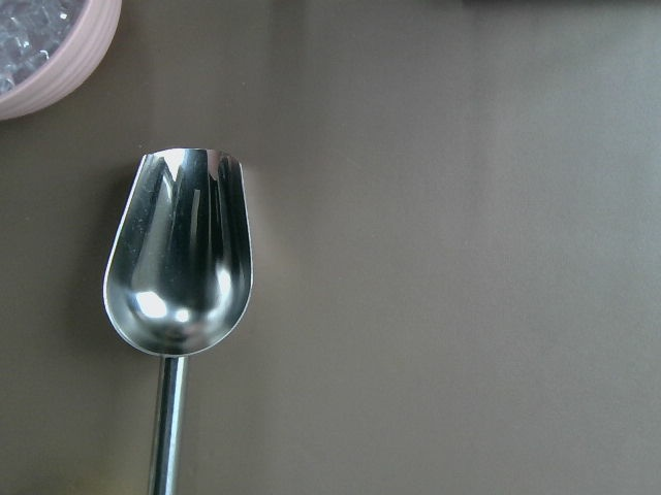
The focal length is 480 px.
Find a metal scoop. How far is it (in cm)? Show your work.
Location: (178, 283)
Endpoints: (104, 299), (226, 335)
Size in pixels = √((226 − 104)² + (335 − 299)²) = 127 px
True size ≈ 8.5 cm
Depth = focal length × true size ÷ size in pixels = 480 × 8.5 ÷ 127 = 32.1 cm
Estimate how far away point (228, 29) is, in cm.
35.7
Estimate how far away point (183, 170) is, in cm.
34.5
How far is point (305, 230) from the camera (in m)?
0.36
